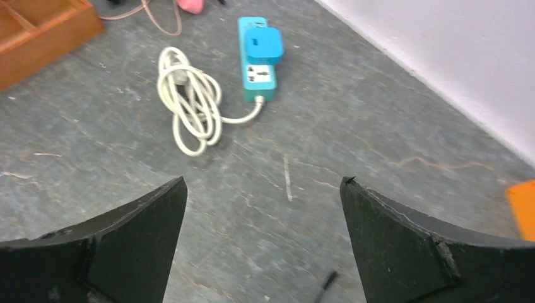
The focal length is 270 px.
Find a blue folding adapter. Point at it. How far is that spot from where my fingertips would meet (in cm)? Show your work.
Where the fingertips would meet: at (263, 183), depth ≈ 15.0 cm
Blue folding adapter: at (260, 37), depth ≈ 43.0 cm
Forward = object depth - fingertip depth = 43.0 - 15.0 = 28.0 cm
Right of the fingertips ≈ -0.7 cm
Down from the fingertips ≈ -19.8 cm
Distance = √(forward² + right² + down²) = √(28.0² + (-0.7)² + (-19.8)²) = 34.3 cm
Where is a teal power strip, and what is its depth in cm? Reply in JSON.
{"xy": [257, 74], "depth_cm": 41.9}
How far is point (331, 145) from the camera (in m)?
0.41
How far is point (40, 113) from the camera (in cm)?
39.2
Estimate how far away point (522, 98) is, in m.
0.41
